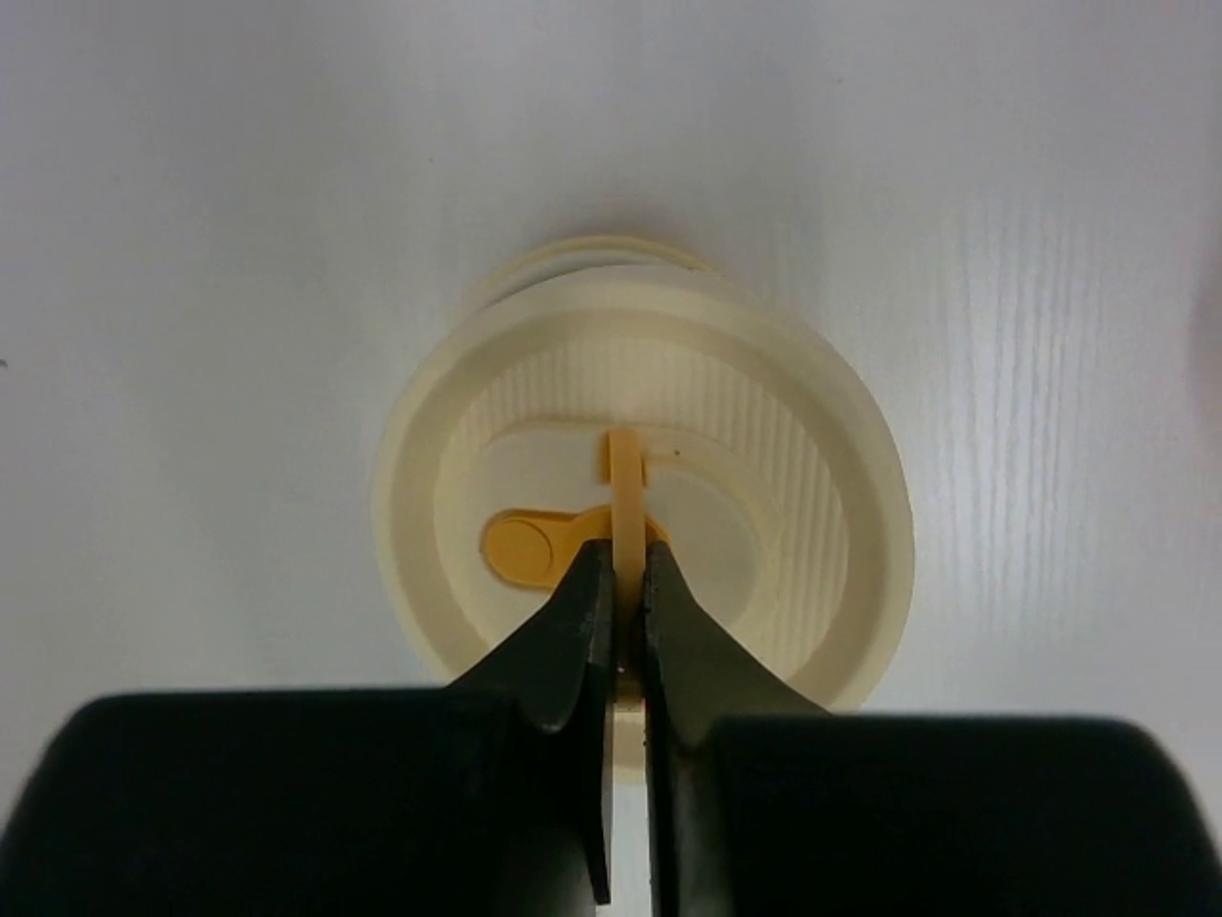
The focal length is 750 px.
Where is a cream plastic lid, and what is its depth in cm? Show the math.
Location: (774, 478)
Edge pixels: (382, 445), (904, 487)
Apparent span = √((904 − 382)² + (487 − 445)²) = 524 px
Physical span ≈ 11.3 cm
Depth = focal length × physical span / apparent span = 750 × 11.3 / 524 = 16.2 cm
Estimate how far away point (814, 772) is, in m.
0.032
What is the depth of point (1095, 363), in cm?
24.7
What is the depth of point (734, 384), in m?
0.153
